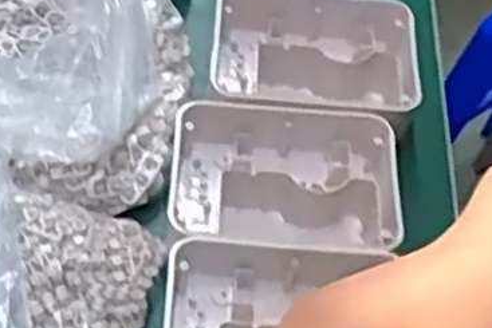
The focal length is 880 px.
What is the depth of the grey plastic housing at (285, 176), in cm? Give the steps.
Edge pixels: (171, 165), (398, 185)
True size ≈ 13.3 cm
Size in pixels = √((398 − 171)² + (185 − 165)²) = 228 px
Distance = focal length × true size ÷ size in pixels = 880 × 13.3 ÷ 228 = 51.3 cm
